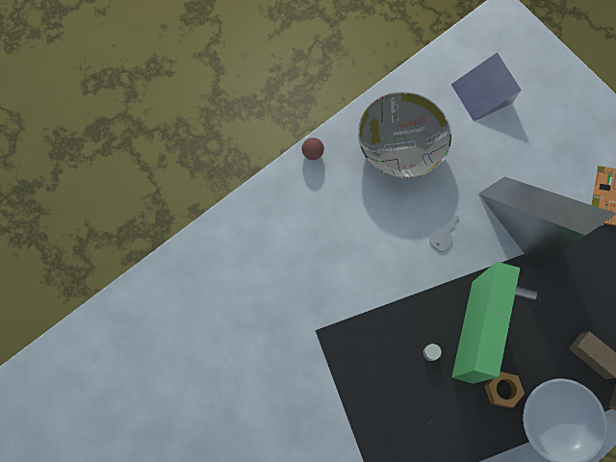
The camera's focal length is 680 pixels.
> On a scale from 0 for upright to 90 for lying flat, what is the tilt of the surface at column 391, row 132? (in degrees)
90
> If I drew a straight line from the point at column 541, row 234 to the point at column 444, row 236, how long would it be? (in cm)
12.7
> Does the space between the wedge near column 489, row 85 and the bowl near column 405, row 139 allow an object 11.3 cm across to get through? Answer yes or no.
No.
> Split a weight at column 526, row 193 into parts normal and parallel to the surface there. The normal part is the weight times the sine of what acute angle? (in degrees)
38
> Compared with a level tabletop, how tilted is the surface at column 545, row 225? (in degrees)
89
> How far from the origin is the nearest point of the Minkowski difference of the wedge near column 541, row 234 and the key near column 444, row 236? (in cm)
4.2
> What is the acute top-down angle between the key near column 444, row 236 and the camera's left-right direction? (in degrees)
53
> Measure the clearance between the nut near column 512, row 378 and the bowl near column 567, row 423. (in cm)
0.6
